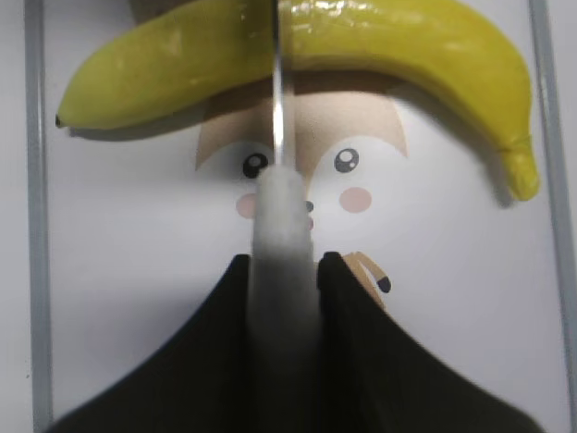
Operator: What distance is the pale handle at [282, 271] from the camera at (m)?
Robot: Roughly 0.104 metres.
Operator: So how far away from us is the surface at [517, 273] in this picture (m)?
Robot: Roughly 0.181 metres.
Operator: Is the surface at [505, 39] in excess of 0.09 metres from the lens? (yes/no)
Robot: Yes.
Operator: Please tell me the depth of the surface at [168, 212] as seen from the camera. Use m.
Robot: Roughly 0.186 metres.
Operator: is the surface at [458, 262] further away than 0.35 metres from cam
(yes/no)
Robot: No.
